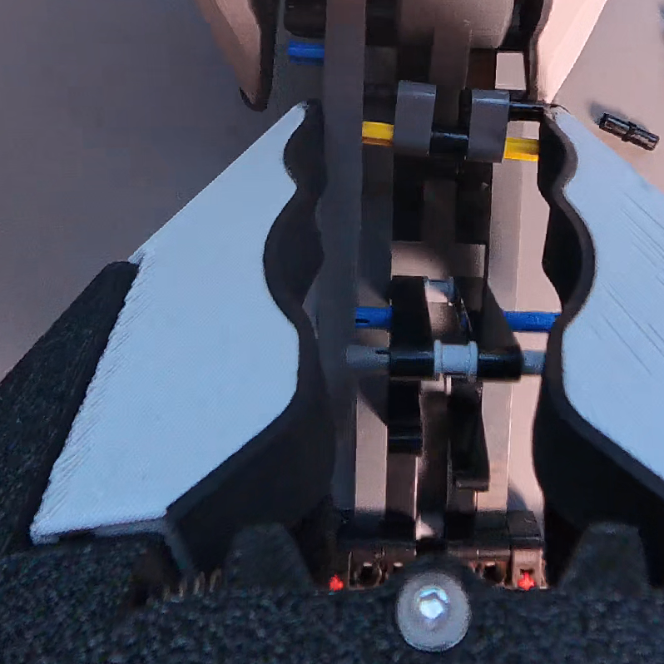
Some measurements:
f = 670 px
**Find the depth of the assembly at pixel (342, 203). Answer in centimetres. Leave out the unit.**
13.9

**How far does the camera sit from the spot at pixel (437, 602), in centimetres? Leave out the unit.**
5.9

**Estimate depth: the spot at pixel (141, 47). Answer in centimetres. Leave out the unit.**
17.7

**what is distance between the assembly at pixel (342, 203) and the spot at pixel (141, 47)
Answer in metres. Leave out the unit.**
0.082

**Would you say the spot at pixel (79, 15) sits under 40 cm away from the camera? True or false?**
true

